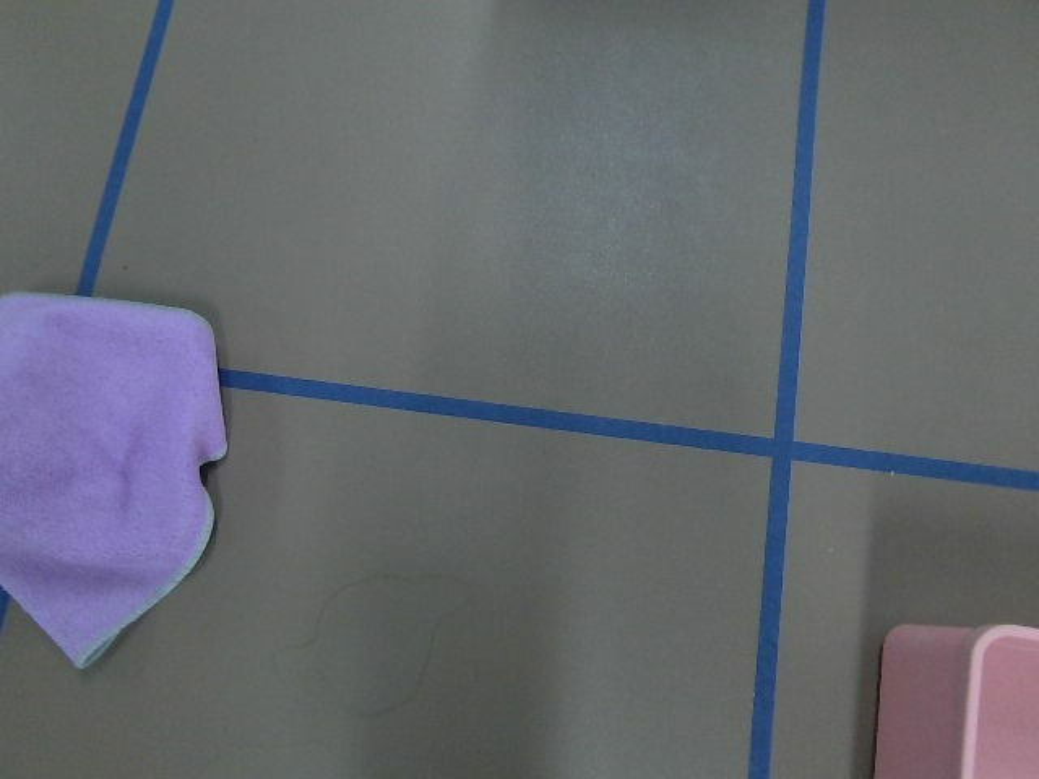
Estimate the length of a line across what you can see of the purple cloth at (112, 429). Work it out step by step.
True span ≈ 17.4 cm
Endpoints: (112, 301), (112, 638)
Span in the image = 638 - 301 = 337 px
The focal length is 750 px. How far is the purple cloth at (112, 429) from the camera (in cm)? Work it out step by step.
Distance = focal length * true span / span in the image = 750 * 17.4 / 337 = 38.7 cm
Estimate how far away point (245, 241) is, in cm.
43.4
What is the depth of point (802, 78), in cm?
43.7
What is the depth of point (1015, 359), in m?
0.398
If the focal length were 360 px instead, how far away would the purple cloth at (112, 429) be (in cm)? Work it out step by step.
Distance = focal length * true span / span in the image = 360 * 17.4 / 337 = 18.6 cm
